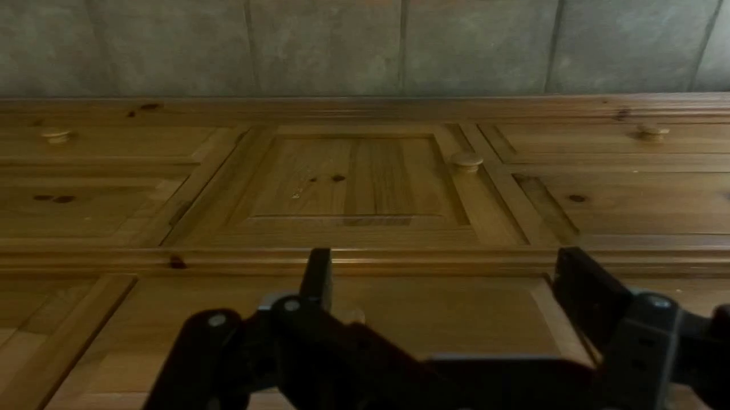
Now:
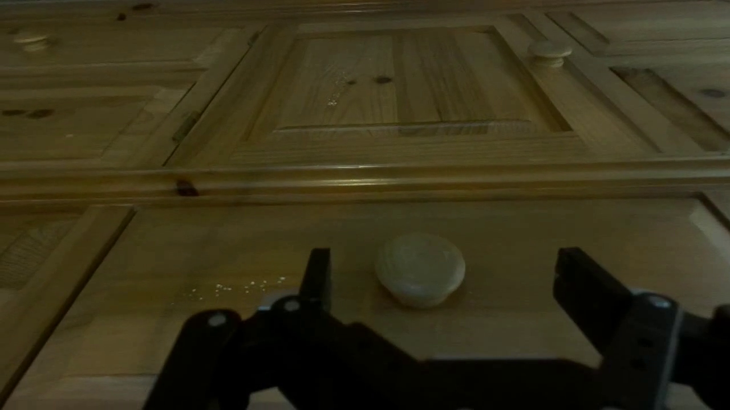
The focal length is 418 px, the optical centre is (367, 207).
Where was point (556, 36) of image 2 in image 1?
[479, 145]
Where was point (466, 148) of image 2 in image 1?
[390, 236]
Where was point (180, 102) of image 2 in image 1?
[176, 192]
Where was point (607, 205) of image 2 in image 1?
[480, 281]
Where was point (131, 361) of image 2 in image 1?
[132, 384]
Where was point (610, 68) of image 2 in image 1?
[512, 174]
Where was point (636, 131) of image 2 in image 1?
[515, 226]
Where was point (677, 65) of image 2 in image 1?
[561, 174]
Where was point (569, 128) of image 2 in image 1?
[468, 223]
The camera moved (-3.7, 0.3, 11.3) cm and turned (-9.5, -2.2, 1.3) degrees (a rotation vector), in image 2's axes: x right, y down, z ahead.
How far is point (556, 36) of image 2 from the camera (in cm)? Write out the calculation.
Same point in image 1: (479, 145)
Lens distortion: small
Without the rotation = (479, 145) rotated by (9.5, 2.2, -1.3) degrees = (499, 68)
Parallax in x = 499 − 556 = -57 px
Pixels from centre = 499 − 367 = 132 px
Depth = (focal length × move right − pixels from centre × move ahead) ÷ parallax = (418 × (-3.7) − 132 × 11.3) ÷ (-57) = (-1546.6 − 1491.6) ÷ (-57) = -3038.2 ÷ (-57) = 53.3 cm
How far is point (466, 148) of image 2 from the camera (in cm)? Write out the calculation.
Same point in image 1: (390, 236)
Lens distortion: small
Without the rotation = (390, 236) rotated by (9.5, 2.2, -1.3) degrees = (406, 166)
Parallax in x = 406 − 466 = -60 px
Pixels from centre = 406 − 367 = 39 px
Depth = (focal length × move right − pixels from centre × move ahead) ÷ parallax = (418 × (-3.7) − 39 × 11.3) ÷ (-60) = (-1546.6 − 440.7) ÷ (-60) = -1987.3 ÷ (-60) = 33.1 cm
